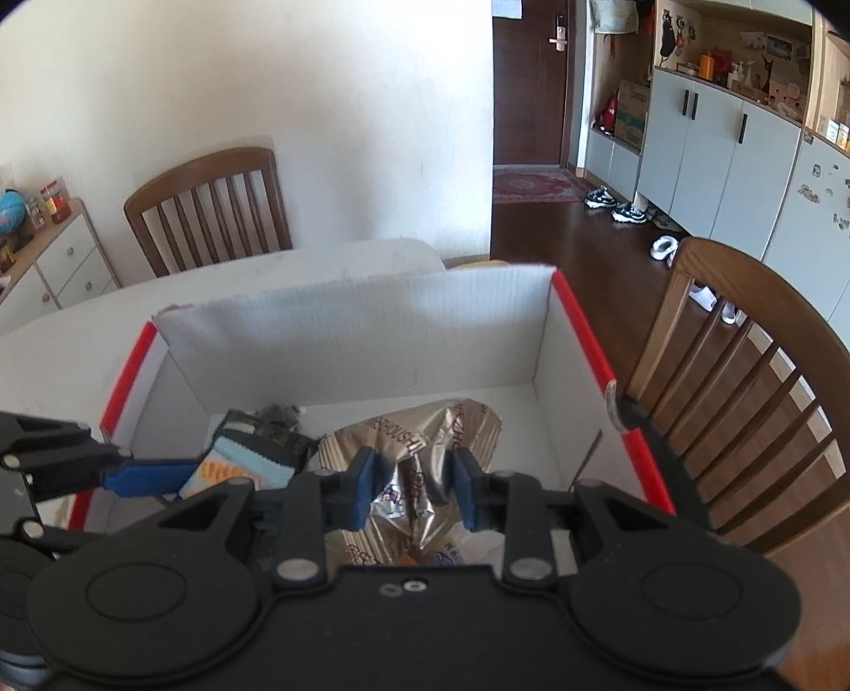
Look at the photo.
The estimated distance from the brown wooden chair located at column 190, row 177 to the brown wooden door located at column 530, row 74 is 234.5 centimeters.
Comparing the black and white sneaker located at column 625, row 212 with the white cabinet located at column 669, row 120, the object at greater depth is the black and white sneaker.
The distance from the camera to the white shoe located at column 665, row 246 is 170.4 centimeters.
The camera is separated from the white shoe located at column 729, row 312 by 135.1 centimeters.
